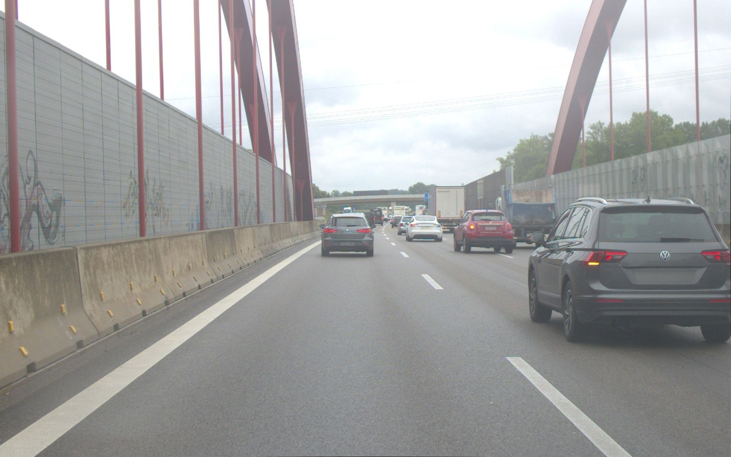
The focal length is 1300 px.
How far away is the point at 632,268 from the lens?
1285 centimetres

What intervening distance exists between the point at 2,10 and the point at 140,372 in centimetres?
1024

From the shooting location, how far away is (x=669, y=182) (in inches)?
2301

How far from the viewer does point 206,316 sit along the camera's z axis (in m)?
18.0

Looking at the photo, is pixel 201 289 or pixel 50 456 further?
pixel 201 289

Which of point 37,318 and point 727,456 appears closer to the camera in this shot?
point 727,456

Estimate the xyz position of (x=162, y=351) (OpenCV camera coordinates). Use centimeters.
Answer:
(-211, 133, 1374)

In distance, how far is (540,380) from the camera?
11504 millimetres

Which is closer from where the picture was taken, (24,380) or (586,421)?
(586,421)

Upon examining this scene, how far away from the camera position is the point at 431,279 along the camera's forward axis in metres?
28.2

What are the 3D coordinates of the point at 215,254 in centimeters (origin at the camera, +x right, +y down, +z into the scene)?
(-289, 59, 2549)

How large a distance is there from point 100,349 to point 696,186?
1695 inches

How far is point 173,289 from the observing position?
19.4 m

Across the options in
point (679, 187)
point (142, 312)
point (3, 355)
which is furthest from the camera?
point (679, 187)

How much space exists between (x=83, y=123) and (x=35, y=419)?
17.3 m

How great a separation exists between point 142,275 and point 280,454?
9526mm

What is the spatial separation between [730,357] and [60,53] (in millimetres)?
15075

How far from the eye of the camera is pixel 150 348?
14.1 m

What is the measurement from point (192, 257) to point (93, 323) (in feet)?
26.9

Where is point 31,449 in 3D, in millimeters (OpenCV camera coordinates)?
(-2075, 1401, 8160)

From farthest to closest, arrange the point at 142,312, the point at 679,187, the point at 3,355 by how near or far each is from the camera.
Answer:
1. the point at 679,187
2. the point at 142,312
3. the point at 3,355

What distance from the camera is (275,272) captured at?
3109cm

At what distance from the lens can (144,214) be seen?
32.8 metres
